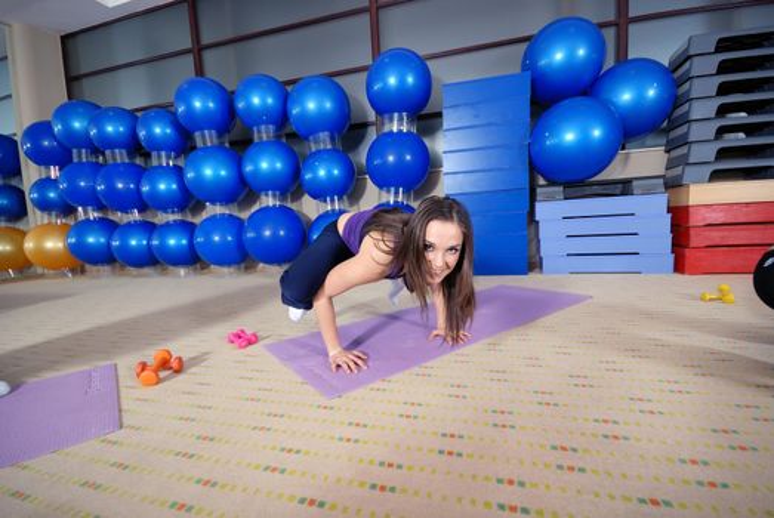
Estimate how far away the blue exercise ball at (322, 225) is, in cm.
247.5
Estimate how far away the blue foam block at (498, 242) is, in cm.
226.4
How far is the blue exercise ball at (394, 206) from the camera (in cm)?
236.3
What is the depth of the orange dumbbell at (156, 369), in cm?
106.4
